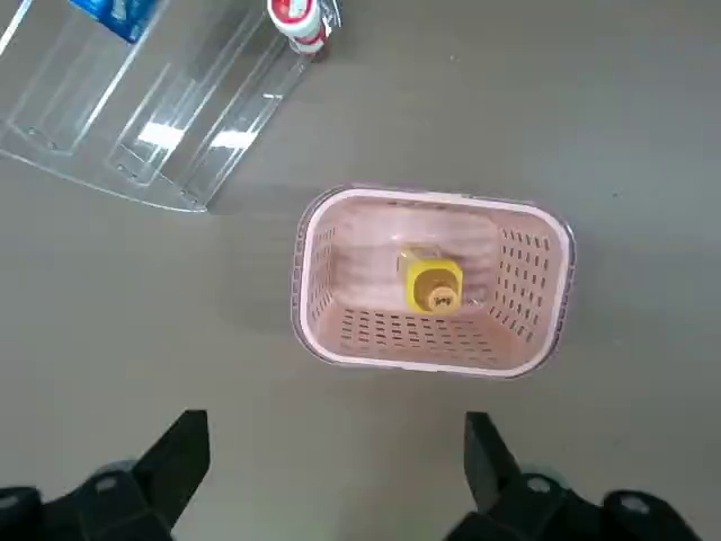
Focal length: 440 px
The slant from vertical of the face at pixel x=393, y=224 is 87°.
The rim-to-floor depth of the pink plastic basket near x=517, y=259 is 7 inches.
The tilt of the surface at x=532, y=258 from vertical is 6°.
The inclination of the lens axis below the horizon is 80°.
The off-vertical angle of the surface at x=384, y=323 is 6°.
